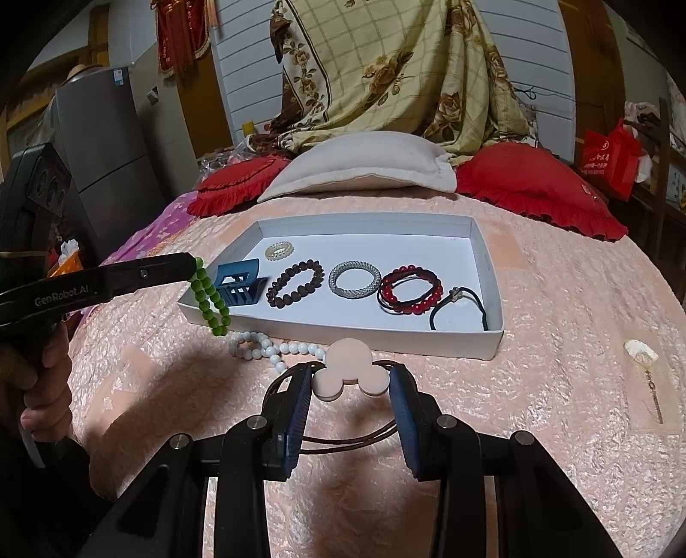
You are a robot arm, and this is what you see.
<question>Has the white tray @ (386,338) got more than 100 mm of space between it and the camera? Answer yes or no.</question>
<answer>Yes.</answer>
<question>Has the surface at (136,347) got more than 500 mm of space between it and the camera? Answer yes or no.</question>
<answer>No.</answer>
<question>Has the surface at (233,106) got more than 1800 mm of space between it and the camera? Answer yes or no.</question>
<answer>No.</answer>
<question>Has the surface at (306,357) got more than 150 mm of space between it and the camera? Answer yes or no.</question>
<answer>Yes.</answer>
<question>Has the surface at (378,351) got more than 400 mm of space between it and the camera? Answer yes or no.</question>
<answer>No.</answer>
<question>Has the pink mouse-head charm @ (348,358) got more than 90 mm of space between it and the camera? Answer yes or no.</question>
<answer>Yes.</answer>
